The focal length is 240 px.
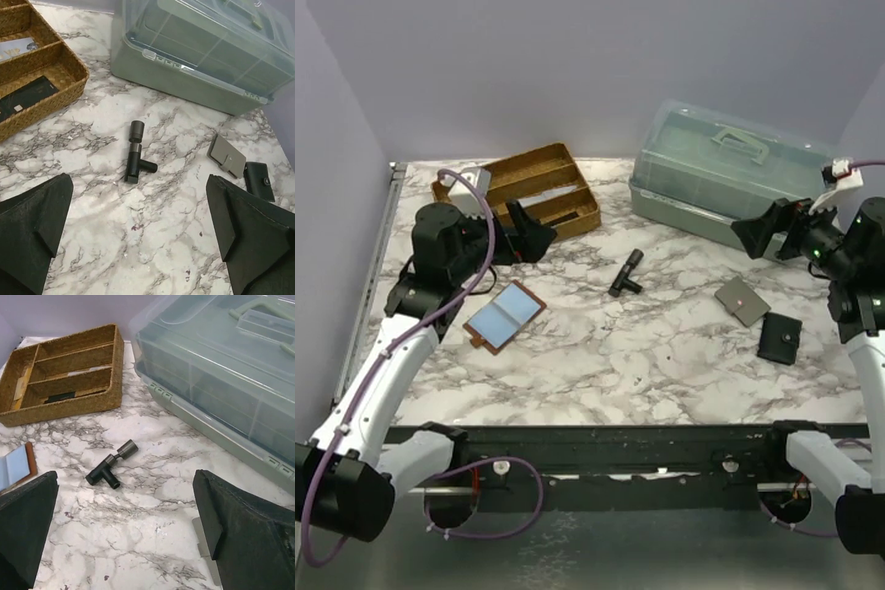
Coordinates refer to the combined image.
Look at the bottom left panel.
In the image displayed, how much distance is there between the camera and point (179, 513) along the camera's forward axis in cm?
44.3

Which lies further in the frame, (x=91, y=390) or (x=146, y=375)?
(x=91, y=390)

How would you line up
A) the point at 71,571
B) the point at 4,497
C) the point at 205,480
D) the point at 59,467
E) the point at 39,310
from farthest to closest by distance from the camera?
the point at 39,310
the point at 59,467
the point at 71,571
the point at 205,480
the point at 4,497

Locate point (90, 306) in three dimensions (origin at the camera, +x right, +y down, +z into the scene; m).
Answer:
(-0.161, -0.381, 0.665)

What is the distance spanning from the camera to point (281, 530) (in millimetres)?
65

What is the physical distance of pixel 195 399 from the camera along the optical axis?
40.0 cm

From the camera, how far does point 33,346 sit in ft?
2.33

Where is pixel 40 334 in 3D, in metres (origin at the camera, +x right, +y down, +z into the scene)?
(-0.388, -0.390, 0.850)

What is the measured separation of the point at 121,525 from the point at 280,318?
41.4 centimetres

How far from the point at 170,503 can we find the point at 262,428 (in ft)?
0.71

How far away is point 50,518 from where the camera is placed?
0.442 ft

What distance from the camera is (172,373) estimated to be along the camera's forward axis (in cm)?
39.9

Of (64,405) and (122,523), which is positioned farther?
(64,405)

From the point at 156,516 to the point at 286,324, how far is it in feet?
1.17

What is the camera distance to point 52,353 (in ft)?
2.43

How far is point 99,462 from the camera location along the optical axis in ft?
1.75

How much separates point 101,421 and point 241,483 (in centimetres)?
34.3
